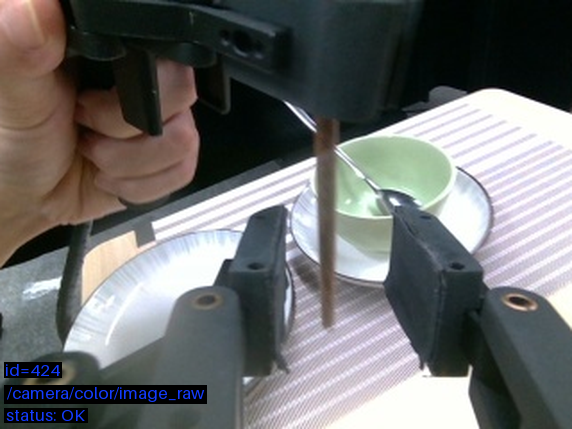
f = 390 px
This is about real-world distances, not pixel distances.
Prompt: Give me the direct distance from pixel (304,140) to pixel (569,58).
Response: Approx. 901 millimeters.

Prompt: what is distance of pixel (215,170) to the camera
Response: Approx. 1404 millimeters.

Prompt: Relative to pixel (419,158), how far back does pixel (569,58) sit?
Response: Approx. 785 millimeters.

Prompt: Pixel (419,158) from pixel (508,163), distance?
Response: Approx. 133 millimeters.

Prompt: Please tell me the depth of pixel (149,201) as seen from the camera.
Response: Approx. 175 millimeters.

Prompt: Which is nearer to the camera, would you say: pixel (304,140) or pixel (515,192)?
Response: Pixel (515,192).

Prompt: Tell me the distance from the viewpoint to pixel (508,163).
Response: Approx. 415 millimeters.

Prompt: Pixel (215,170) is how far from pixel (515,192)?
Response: Approx. 1142 millimeters.

